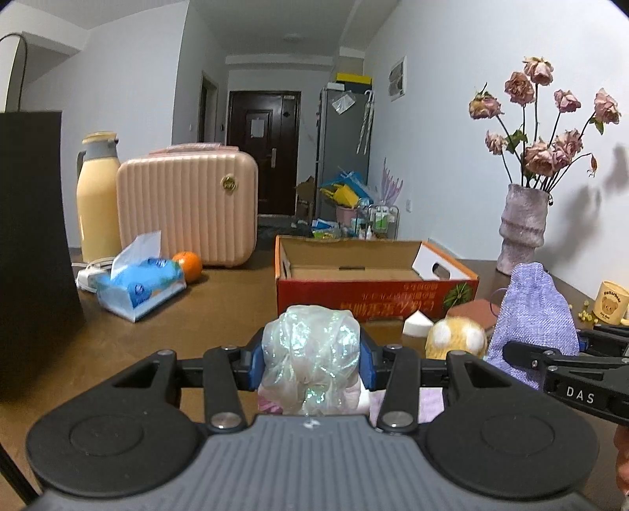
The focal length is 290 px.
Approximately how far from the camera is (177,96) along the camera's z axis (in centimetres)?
228.5

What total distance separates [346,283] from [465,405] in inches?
13.30

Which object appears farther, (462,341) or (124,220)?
(124,220)

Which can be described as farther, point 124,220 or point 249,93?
point 249,93

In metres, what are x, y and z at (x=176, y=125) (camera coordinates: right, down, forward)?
(-1.325, -1.327, 2.410)

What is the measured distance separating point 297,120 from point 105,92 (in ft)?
10.032

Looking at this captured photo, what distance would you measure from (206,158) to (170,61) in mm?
2599

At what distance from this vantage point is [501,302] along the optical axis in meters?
0.509

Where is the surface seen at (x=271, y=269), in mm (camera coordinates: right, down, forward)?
(-88, 13, 613)

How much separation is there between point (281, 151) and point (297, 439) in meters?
4.911

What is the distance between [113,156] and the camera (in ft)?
1.768

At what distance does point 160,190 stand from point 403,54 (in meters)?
2.273

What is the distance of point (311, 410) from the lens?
0.121 meters

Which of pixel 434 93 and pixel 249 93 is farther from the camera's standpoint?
pixel 249 93

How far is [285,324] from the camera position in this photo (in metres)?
0.132

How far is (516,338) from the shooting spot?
0.626 ft

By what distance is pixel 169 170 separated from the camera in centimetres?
50.7

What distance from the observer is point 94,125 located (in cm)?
215.9

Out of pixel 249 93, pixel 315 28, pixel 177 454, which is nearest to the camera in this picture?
pixel 177 454

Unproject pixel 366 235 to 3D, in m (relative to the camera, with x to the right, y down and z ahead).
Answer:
(0.405, -0.205, 2.207)

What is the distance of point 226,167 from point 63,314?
1.293 ft

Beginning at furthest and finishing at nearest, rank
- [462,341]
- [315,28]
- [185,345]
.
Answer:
[315,28] → [185,345] → [462,341]

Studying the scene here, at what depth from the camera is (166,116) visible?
7.463 feet
